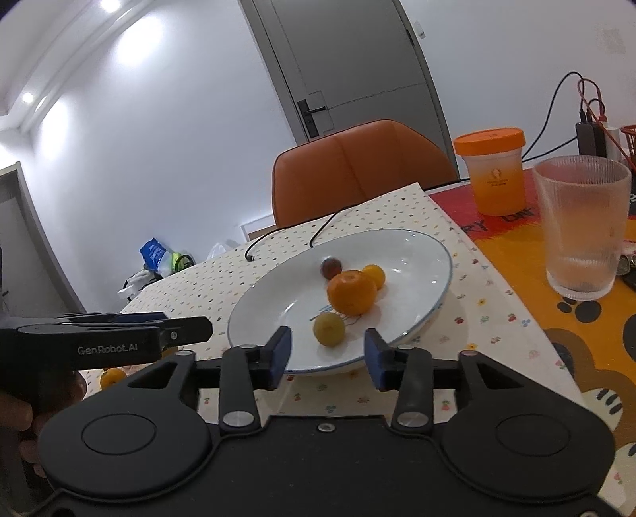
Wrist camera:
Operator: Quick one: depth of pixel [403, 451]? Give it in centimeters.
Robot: 4.7
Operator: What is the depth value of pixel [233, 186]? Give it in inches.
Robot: 69.5
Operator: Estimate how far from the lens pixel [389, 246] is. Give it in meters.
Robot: 0.309
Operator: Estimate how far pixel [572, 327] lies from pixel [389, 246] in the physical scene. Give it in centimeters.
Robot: 20.0
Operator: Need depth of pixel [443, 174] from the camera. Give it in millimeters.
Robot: 689
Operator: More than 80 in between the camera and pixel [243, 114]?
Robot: No
